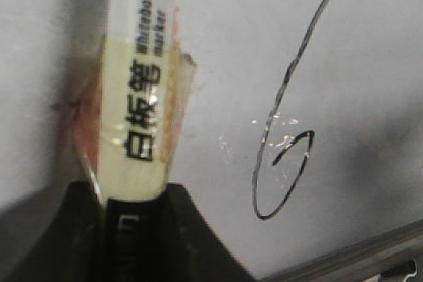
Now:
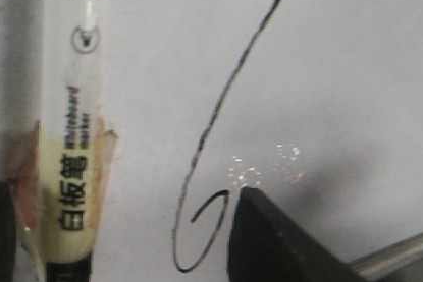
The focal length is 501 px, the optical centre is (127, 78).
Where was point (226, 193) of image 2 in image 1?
[311, 135]
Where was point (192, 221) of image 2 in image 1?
[274, 163]
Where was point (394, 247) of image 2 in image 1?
out of view
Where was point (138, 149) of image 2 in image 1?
[220, 78]
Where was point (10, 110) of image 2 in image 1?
[85, 24]
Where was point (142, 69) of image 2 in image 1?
out of view
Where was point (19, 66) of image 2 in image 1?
out of view
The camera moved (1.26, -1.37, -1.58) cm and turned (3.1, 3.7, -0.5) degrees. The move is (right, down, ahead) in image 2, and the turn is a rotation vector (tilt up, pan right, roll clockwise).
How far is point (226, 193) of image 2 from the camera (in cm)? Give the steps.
In image 1: (311, 135)
Lens distortion: small
Corrected for the turn = (311, 135) rotated by (-3.1, -3.7, 0.5) degrees = (276, 163)
Parallax in x = 276 - 226 = 50 px
Pixels from centre = 276 - 127 = 149 px
Depth = (focal length × move right - pixels from centre × move ahead) / parallax = (501 × 1.26 - 149 × (-1.58)) / 50 = (631.26 - (-235.42)) / 50 = 866.68 / 50 = 17.3 cm
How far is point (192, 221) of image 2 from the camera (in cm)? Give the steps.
In image 1: (274, 163)
Lens distortion: small
Corrected for the turn = (274, 163) rotated by (-3.1, -3.7, 0.5) degrees = (240, 191)
Parallax in x = 240 - 192 = 48 px
Pixels from centre = 240 - 127 = 113 px
Depth = (focal length × move right - pixels from centre × move ahead) / parallax = (501 × 1.26 - 113 × (-1.58)) / 48 = (631.26 - (-178.54)) / 48 = 809.8 / 48 = 16.9 cm
